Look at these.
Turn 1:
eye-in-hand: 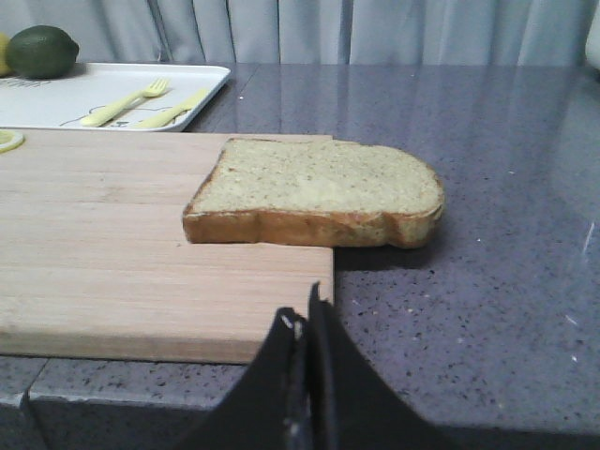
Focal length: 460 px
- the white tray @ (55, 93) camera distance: 56.4 centimetres
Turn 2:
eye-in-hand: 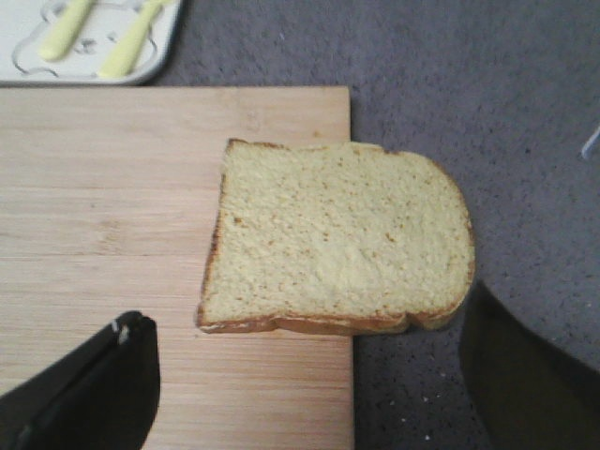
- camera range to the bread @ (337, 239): 25.3 centimetres
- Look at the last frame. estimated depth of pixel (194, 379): 23.8 centimetres
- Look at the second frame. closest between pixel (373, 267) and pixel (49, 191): pixel (373, 267)
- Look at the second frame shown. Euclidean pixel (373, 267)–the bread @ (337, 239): 2.5 centimetres
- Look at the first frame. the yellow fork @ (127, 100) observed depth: 50.6 centimetres
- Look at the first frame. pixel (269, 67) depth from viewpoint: 71.8 centimetres
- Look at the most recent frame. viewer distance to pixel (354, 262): 24.5 centimetres
